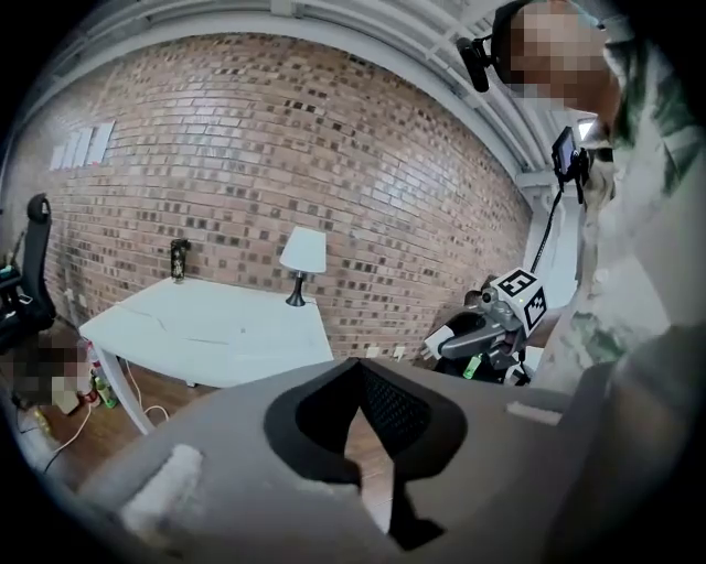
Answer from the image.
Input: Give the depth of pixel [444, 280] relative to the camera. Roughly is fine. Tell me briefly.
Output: Roughly 122 cm.
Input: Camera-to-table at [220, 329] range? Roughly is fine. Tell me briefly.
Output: 42 cm or so.
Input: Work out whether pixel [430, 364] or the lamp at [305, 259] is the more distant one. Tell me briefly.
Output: Pixel [430, 364].
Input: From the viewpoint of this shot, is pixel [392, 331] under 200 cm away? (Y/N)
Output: Y
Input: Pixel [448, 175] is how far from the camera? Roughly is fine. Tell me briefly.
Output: Roughly 99 cm from the viewpoint.
